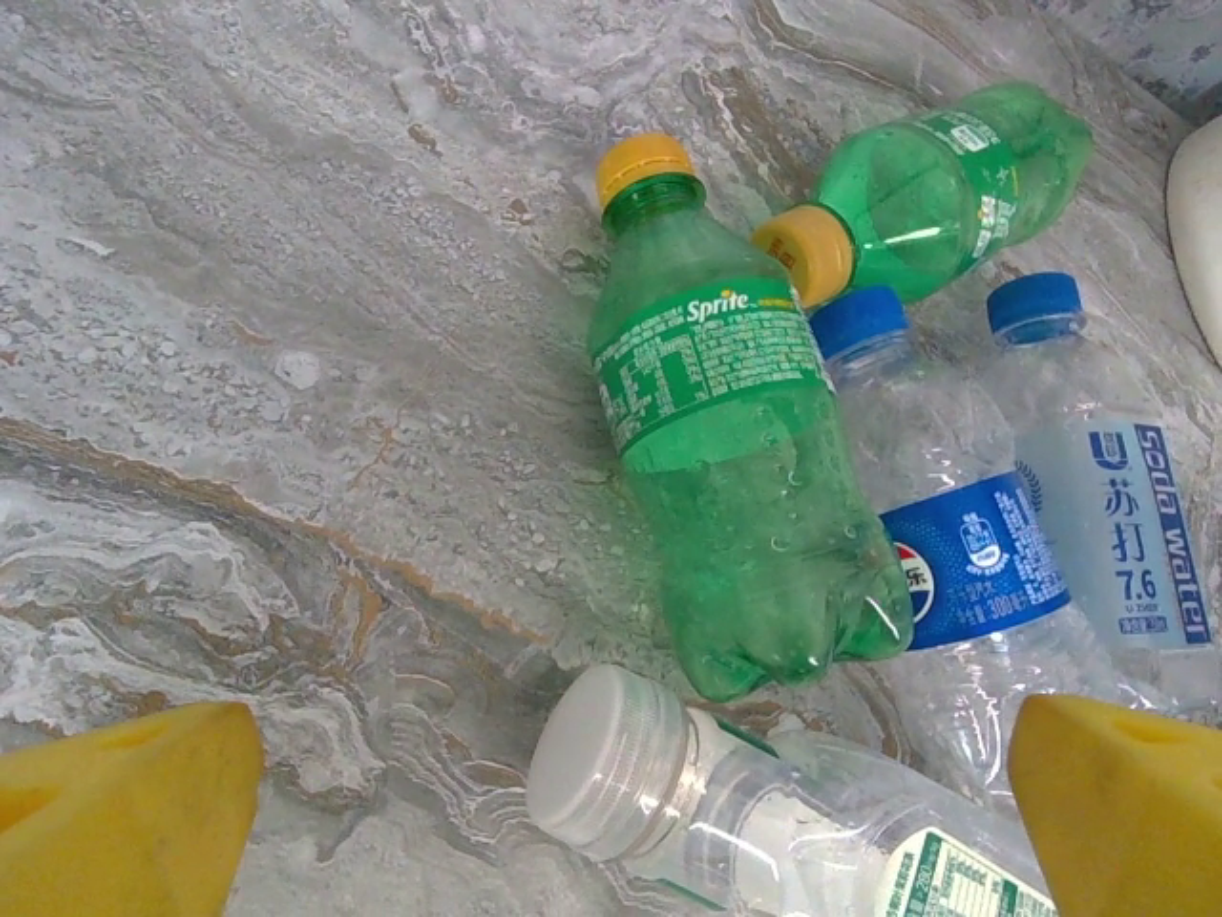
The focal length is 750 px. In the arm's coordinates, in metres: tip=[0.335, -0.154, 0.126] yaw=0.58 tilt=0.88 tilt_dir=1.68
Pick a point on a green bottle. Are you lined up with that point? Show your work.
Green bottle: at (783, 577)
Going straight down, the gripper lands at: (421, 718)
Offset right in the picture ≈ 0.065 m
Offset up in the picture ≈ 0.032 m
Picture right, in the arm's axes = (cos(yaw), sin(yaw)) = (cos(0.58), sin(0.58)) = (0.836, 0.548)
Picture up, in the arm's axes = (-sin(yaw), cos(yaw)) = (-0.548, 0.836)
Move = offset right · picture right + offset up · picture up = 0.065 · (0.836, 0.548) + 0.032 · (-0.548, 0.836) = (0.037, 0.062) m
New position = tip + move = (0.335, -0.154) + (0.037, 0.062) = (0.372, -0.092) m
Length of the move = √(0.037² + 0.062²) = 0.072 m
Lined up (within 0.02 m)? 0.072 ≥ 0.02, so no
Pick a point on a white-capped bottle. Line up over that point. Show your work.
White-capped bottle: at (799, 822)
Going straight down, the gripper lands at: (421, 718)
Offset right in the picture ≈ 0.076 m
Offset up in the picture ≈ -0.022 m
Picture right, in the arm's axes = (cos(yaw), sin(yaw)) = (cos(0.58), sin(0.58)) = (0.836, 0.548)
Picture up, in the arm's axes = (-sin(yaw), cos(yaw)) = (-0.548, 0.836)
Move = offset right · picture right + offset up · picture up = 0.076 · (0.836, 0.548) + (-0.022) · (-0.548, 0.836) = (0.076, 0.023) m
New position = tip + move = (0.335, -0.154) + (0.076, 0.023) = (0.411, -0.131) m
Length of the move = √(0.076² + 0.023²) = 0.079 m
Lined up before the move (within 0.02 m)? 0.079 ≥ 0.02, so no
